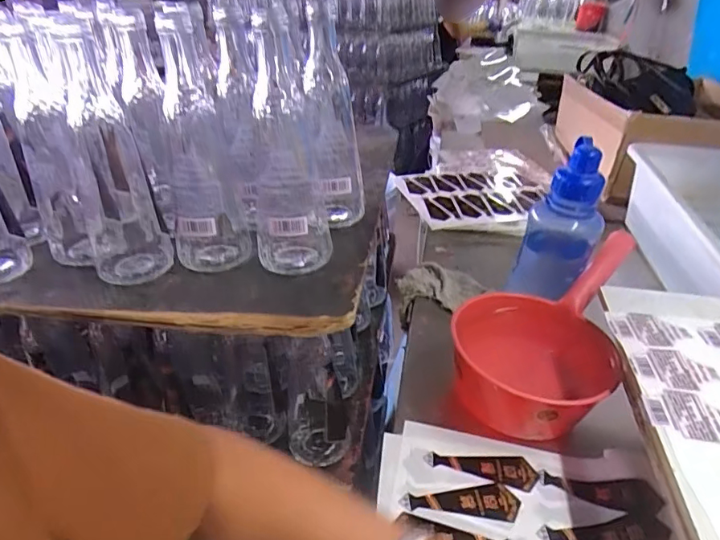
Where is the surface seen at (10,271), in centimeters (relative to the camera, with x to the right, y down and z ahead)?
(-32.8, 0.1, 46.0)

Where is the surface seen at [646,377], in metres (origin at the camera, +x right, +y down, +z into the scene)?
(0.256, 0.096, 0.450)

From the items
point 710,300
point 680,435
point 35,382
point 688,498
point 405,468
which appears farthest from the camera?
point 710,300

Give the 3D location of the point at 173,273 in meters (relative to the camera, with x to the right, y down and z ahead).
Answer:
(-0.171, 0.003, 0.452)

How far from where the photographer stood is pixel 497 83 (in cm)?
264.4

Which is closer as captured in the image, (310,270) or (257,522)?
(257,522)

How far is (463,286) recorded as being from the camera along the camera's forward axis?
755mm

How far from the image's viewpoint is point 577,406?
0.468m

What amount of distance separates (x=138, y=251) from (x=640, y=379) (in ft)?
1.559

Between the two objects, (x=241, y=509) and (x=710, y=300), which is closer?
(x=241, y=509)

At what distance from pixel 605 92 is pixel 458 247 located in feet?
3.002

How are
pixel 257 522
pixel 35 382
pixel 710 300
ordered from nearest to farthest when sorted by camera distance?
pixel 35 382 → pixel 257 522 → pixel 710 300

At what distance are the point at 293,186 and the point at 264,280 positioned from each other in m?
0.090

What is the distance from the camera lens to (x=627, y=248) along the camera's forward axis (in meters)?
0.642

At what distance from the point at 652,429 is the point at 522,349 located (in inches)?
8.45

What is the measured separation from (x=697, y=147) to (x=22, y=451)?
1240 mm

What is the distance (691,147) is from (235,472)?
1.133 m

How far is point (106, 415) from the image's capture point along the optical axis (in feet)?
0.794

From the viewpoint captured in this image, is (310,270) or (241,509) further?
(310,270)

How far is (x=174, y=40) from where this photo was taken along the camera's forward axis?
0.377 meters

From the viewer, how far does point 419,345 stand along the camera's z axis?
0.640 m

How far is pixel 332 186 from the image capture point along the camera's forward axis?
0.502 metres

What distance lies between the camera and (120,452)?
0.245 metres
